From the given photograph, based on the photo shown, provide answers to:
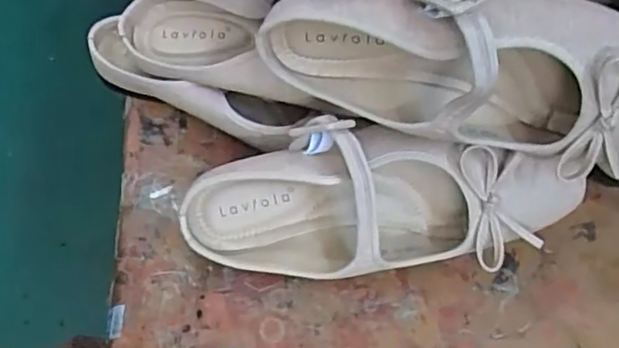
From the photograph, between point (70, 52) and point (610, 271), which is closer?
point (610, 271)

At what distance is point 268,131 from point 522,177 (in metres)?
0.159

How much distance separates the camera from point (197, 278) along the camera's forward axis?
0.378m

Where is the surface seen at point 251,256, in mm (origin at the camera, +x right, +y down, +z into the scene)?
(-36, 51, 370)

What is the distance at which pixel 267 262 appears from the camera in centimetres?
36.3

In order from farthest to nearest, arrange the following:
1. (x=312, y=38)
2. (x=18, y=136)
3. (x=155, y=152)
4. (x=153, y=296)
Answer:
(x=18, y=136) → (x=155, y=152) → (x=153, y=296) → (x=312, y=38)

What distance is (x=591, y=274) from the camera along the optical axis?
382 mm

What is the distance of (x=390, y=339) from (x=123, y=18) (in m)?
0.271

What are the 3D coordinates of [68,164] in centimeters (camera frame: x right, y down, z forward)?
(-50.1, -1.9, 122.6)

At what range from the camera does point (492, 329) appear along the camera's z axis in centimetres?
36.6

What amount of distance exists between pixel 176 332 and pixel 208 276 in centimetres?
3.9

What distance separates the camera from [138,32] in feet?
1.366

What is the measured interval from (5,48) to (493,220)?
4.455 feet

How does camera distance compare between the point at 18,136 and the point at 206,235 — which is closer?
the point at 206,235

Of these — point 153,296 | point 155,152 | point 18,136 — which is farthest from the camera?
point 18,136

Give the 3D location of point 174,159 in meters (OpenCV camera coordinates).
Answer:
(-0.095, -0.010, 0.418)

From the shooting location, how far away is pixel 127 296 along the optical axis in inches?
14.70

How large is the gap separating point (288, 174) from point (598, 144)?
166mm

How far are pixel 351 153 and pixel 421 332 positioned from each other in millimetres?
124

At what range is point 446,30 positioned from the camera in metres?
0.297

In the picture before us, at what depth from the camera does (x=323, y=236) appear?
14.92 inches

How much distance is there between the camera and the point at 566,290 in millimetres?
376
